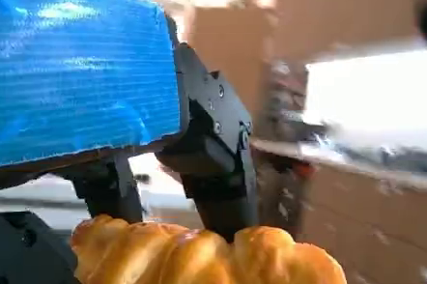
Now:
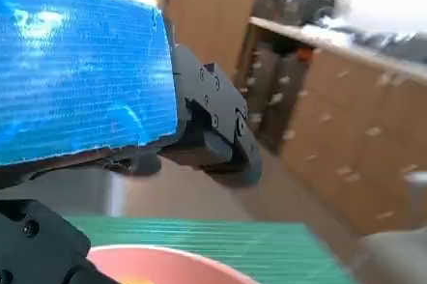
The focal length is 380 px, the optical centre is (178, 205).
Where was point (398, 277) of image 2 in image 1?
out of view
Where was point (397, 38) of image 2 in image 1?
[387, 152]
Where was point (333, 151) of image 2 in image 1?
[344, 259]
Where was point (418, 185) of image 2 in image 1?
out of view
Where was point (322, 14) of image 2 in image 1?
[315, 136]
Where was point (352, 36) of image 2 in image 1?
[345, 153]
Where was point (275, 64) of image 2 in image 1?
[277, 180]
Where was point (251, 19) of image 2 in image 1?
[251, 143]
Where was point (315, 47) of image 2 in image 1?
[313, 163]
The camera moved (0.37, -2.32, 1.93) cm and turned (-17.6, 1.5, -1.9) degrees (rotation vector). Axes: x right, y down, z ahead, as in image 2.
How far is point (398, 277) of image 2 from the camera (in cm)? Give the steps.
In image 1: out of view, so can't triangulate
Depth: about 110.1 cm
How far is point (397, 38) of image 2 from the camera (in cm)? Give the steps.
In image 1: (387, 152)
Lens distortion: small
With the camera's turn undone = (387, 152) rotated by (17.6, -1.5, 1.9) degrees = (397, 33)
Shift in y = 33 - 38 = -5 px, too small to triangulate
Depth: about 210.7 cm
